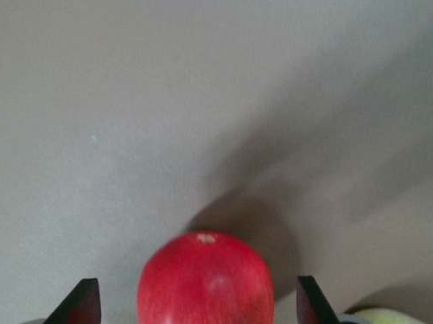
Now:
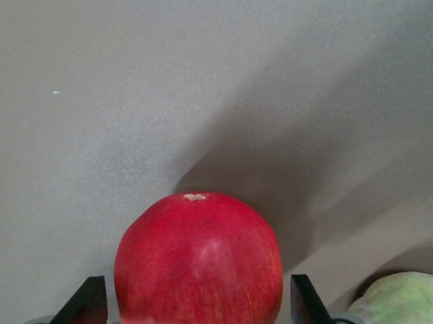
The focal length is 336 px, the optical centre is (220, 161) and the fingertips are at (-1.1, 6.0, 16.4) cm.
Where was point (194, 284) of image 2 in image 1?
[203, 312]
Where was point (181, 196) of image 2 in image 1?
[195, 237]
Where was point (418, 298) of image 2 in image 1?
out of view
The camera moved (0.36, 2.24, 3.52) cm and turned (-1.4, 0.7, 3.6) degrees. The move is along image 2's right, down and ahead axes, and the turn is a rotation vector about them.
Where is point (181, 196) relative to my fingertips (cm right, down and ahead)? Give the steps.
In image 1: (195, 237)
Lens distortion: small
Without the rotation = (195, 237) rotated by (1.4, -0.7, -3.6) degrees = (196, 230)
Shift in y = 230 - 196 = 34 px
Pixels from centre = 230 - 161 = 69 px
Depth = (focal length * move down - pixels from centre * move ahead) / shift = (336 * 2.24 - 69 * 3.52) / 34 = (752.64 - 242.88) / 34 = 509.76 / 34 = 15.0 cm
Right of the camera = (x - centre x) * depth / focal length = (181 - 220) * 15.0 / 336 = -1.7 cm
Down from the camera = (y - centre y) * depth / focal length = (196 - 161) * 15.0 / 336 = 1.6 cm
Offset = (right, down, depth) - fingertips = (-1.7, 1.6, 15.0) - (-1.1, 6.0, 16.4) = (-0.6, -4.4, -1.4) cm
Between the fingers? no
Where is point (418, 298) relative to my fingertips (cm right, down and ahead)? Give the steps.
In image 1: out of view, so can't triangulate
Depth by eye ≈ 15.6 cm
Right of the camera ≈ 9.3 cm
Down from the camera ≈ 6.5 cm
Offset = (right, down, depth) - fingertips = (9.3, 6.5, 15.6) - (-1.1, 6.0, 16.4) = (10.4, 0.5, -0.8) cm
Between the fingers? no
